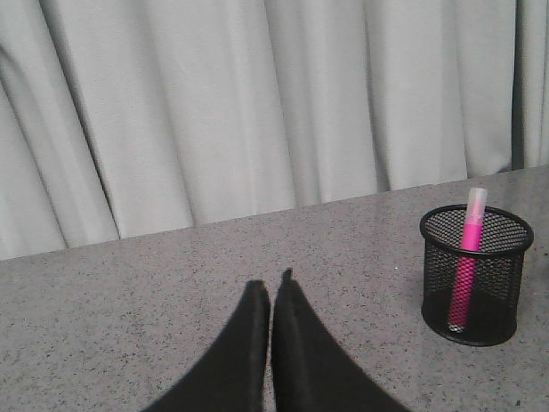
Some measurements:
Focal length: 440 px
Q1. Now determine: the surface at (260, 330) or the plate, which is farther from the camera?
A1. Not in frame.

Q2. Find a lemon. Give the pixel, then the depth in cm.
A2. Can't see any lemon.

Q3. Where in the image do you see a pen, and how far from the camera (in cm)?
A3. (467, 262), 36 cm

